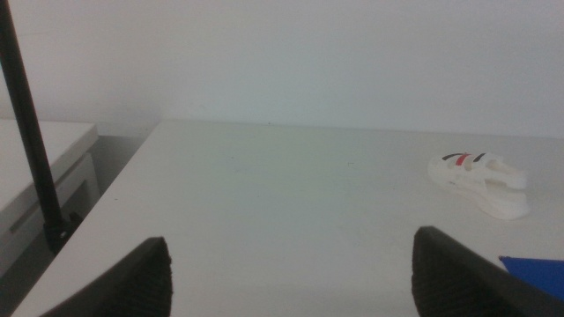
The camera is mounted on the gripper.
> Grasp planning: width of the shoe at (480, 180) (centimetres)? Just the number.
6.0
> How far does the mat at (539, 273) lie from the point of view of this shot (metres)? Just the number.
0.371
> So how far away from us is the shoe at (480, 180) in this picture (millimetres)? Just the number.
462
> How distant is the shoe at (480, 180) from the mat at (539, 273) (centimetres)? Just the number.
12.3
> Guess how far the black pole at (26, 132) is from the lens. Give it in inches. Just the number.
16.8
